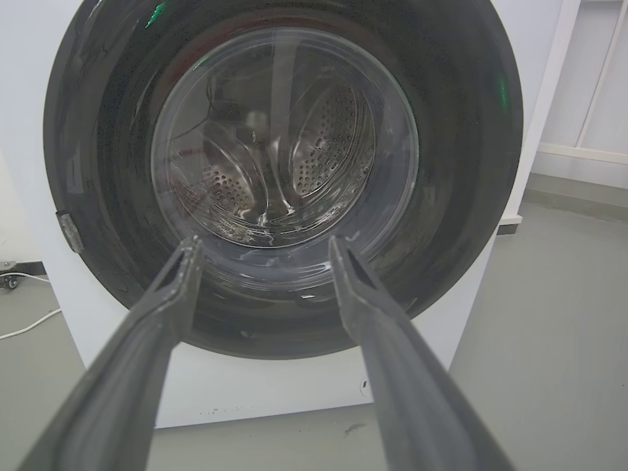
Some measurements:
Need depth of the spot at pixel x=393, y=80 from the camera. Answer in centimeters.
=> around 33 cm
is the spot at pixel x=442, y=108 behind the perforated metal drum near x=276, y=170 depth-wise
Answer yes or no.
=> no
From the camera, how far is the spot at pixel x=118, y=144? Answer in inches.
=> around 12 in
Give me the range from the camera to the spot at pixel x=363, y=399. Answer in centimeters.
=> around 64 cm
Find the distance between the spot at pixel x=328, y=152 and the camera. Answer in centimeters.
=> around 43 cm
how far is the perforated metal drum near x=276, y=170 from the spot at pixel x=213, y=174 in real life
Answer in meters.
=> around 0.09 m
